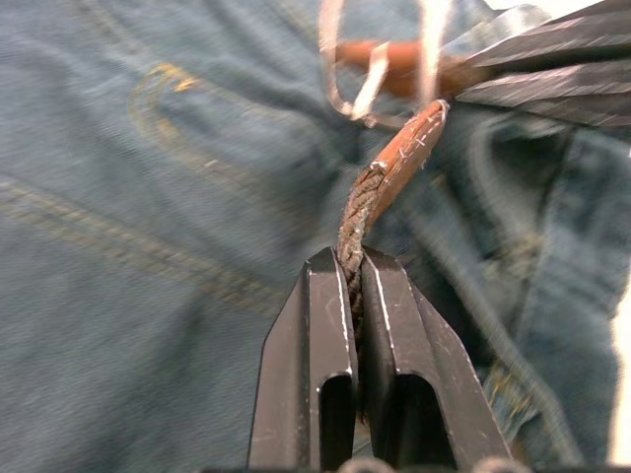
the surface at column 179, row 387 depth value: 11.0 centimetres
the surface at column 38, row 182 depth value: 12.5 centimetres
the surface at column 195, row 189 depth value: 13.7 centimetres
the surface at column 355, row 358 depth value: 6.2 centimetres
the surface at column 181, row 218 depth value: 13.2 centimetres
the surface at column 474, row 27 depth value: 26.3 centimetres
